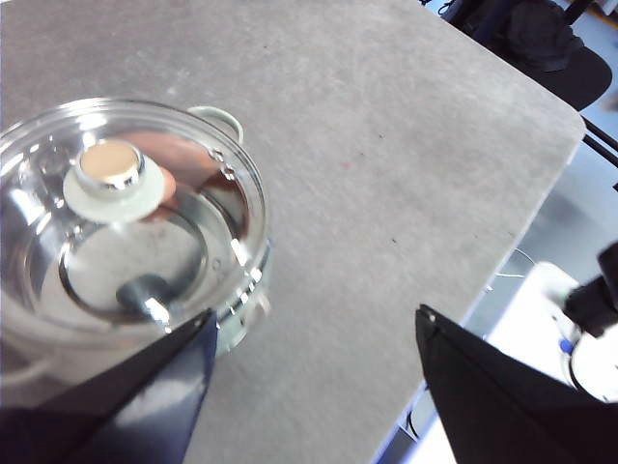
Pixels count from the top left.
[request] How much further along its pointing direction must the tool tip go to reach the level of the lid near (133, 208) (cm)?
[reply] 19.2
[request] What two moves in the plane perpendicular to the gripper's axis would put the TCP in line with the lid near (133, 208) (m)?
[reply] left by 0.133 and down by 0.024
